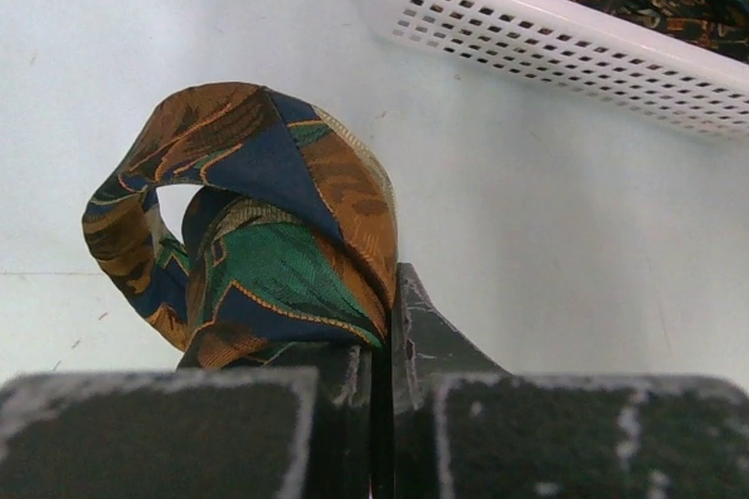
For the fingertips to be even with the white plastic basket located at (x=443, y=8), the arm must advance 164 mm.
In the left-right direction, the white plastic basket located at (x=443, y=8) is displaced from the claw by 27 mm right.
